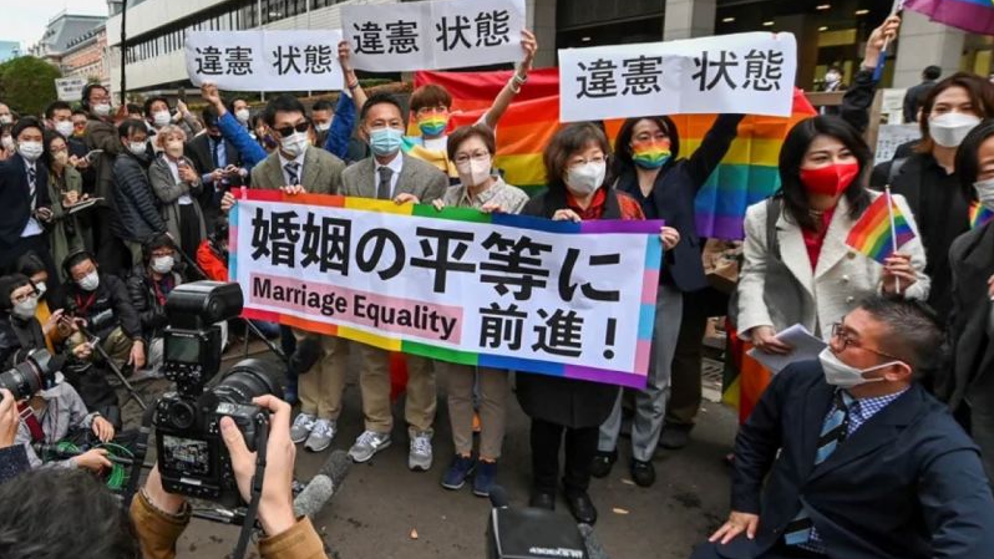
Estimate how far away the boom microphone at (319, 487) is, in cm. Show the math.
Edge pixels: (348, 457), (296, 515)
Real size parallel to the image plane ≈ 35.4 cm
Size in the image = √((348 - 296)² + (515 - 457)²) = 78 px
Focal length ≈ 710 px
Distance = focal length × real size / size in the image = 710 × 35.4 / 78 = 322.2 cm
